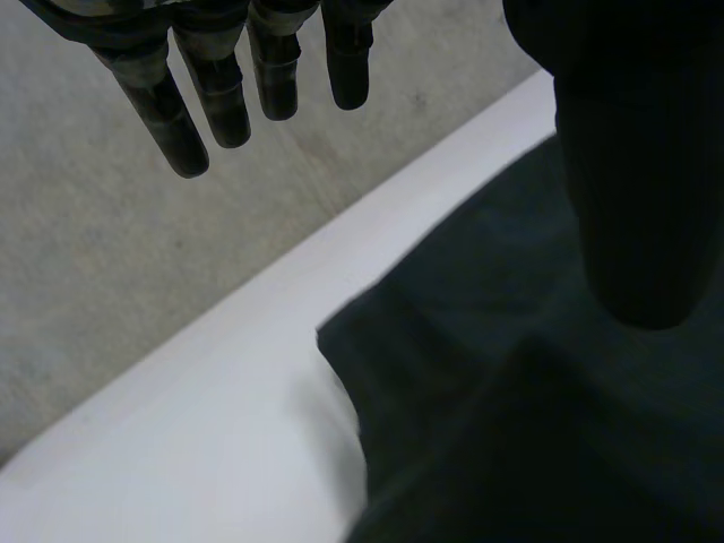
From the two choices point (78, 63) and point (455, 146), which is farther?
point (455, 146)

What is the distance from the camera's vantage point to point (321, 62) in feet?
2.051

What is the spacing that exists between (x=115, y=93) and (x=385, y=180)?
0.381 m

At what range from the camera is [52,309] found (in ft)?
1.863

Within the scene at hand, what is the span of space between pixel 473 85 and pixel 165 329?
608mm

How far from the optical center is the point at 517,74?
747 millimetres

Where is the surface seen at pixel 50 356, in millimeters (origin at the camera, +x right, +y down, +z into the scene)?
(-411, 108, 579)

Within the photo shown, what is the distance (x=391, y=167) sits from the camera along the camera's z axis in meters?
0.700

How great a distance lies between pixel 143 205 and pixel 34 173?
4.80 inches

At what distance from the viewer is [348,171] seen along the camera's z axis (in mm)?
676

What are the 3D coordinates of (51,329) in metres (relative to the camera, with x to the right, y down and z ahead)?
(-0.405, 0.071, 0.573)

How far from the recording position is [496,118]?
2.209ft

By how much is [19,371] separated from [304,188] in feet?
1.468

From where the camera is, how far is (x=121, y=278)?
59.0cm

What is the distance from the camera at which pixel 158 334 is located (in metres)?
0.623

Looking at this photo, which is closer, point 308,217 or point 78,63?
point 78,63
